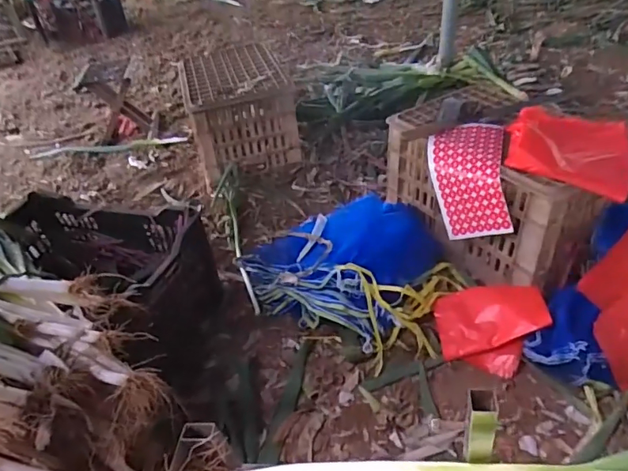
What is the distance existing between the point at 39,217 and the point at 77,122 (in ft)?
3.70

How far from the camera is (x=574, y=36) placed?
2315 mm

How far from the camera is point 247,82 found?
4.989ft

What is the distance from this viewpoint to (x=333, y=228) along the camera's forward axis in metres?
1.25

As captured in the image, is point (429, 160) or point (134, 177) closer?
point (429, 160)

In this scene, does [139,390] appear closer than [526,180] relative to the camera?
Yes

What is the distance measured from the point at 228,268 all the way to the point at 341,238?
321 millimetres

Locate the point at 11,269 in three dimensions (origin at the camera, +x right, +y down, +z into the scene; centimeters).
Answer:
(-56.3, 6.4, 90.5)

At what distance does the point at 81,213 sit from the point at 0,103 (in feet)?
5.47

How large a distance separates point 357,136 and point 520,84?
0.74m

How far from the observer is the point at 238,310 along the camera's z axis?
1.17m

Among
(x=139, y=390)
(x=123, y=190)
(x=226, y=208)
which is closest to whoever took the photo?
(x=139, y=390)

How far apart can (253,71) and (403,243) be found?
2.614ft

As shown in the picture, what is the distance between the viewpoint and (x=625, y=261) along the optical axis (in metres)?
0.94

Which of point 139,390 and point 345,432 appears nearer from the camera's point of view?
point 139,390

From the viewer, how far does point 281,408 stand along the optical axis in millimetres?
971

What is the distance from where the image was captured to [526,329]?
950mm

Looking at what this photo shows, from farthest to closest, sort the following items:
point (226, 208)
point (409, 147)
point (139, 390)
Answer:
point (226, 208)
point (409, 147)
point (139, 390)

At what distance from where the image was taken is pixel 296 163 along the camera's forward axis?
61.44 inches

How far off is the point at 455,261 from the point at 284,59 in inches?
66.17

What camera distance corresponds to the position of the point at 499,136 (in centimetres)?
107.9

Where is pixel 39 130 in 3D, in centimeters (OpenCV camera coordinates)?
(-118.7, -45.4, 210.8)

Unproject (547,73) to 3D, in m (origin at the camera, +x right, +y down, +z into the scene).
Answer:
(0.976, -0.675, 2.032)
